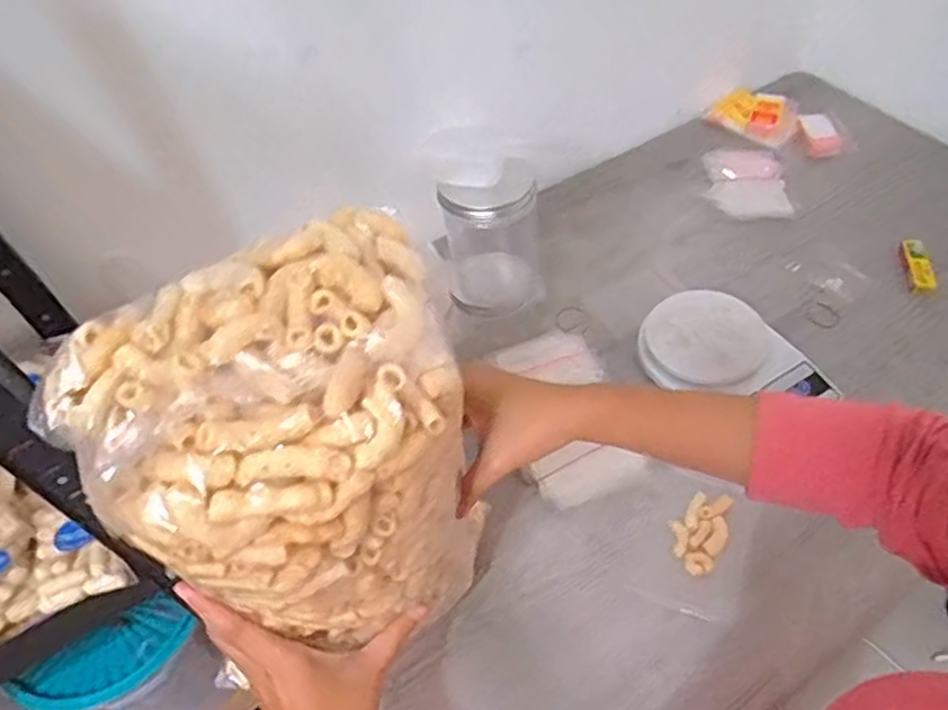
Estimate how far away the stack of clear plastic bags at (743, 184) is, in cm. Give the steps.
Edges: (705, 196), (789, 196)
Physical size ≈ 12.1 cm
Size in pixels = 789 - 705 = 84 px
Focal length ≈ 690 px
Depth = focal length * physical size / size in pixels = 690 * 12.1 / 84 = 99.4 cm
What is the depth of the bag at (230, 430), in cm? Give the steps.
Edges: (33, 427), (425, 260)
Physical size ≈ 25.2 cm
Size in pixels = sqrt((425 - 33)^2 + (427 - 260)^2) = 426 px
Depth = focal length * physical size / size in pixels = 690 * 25.2 / 426 = 40.8 cm
